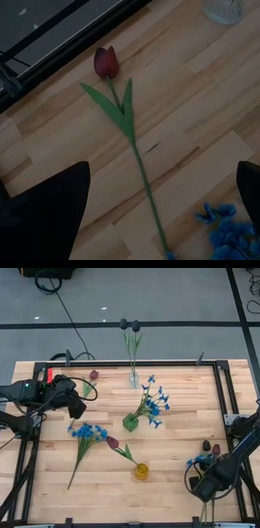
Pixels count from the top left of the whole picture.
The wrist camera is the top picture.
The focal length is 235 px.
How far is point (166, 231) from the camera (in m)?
0.295
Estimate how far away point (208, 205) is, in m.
0.282
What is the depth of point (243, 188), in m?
0.100
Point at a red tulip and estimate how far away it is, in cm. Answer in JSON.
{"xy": [105, 63], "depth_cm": 34.4}
